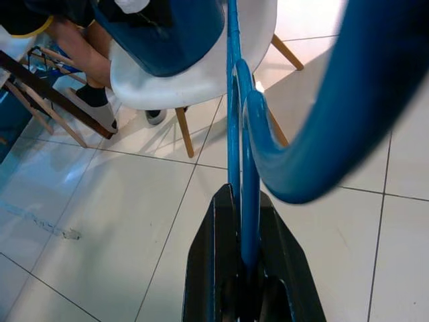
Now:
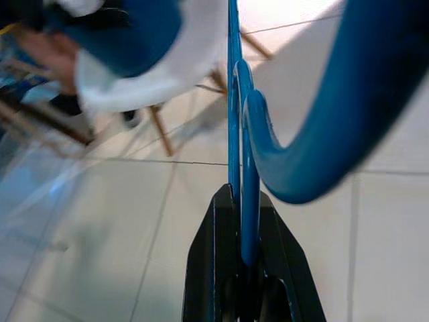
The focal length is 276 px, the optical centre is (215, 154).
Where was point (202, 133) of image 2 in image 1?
[224, 137]
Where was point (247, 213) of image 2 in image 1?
on the gripper
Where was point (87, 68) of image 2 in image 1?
[120, 63]
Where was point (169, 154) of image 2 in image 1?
[190, 155]
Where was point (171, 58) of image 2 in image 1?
[206, 61]
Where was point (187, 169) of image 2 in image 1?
[206, 172]
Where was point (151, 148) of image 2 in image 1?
[172, 147]
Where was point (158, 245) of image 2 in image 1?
[170, 245]
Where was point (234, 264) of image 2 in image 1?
on the gripper
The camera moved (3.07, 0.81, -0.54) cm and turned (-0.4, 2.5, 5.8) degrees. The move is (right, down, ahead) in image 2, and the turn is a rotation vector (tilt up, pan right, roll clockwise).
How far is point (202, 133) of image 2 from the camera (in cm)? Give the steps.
Match in image 1: (224, 137)
Lens distortion: small
Without the rotation = (224, 137) rotated by (0.4, -2.5, -5.8) degrees = (210, 135)
Parallax in x = 210 - 202 = 8 px, too small to triangulate
Depth by eye ≈ 95.3 cm
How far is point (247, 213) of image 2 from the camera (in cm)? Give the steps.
Match in image 1: it moves with the camera, so can't triangulate
Depth by eye ≈ 6.6 cm
